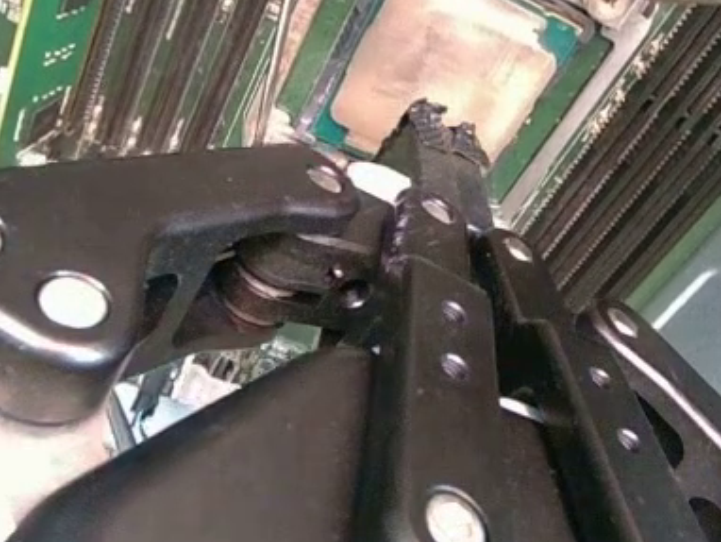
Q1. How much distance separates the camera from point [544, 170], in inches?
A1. 7.6in

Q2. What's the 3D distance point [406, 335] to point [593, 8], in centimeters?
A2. 11.0cm

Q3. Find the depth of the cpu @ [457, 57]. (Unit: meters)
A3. 0.166m

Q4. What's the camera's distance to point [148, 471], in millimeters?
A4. 62mm

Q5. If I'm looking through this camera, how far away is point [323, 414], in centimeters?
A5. 7.6cm

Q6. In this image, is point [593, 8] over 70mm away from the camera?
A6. Yes

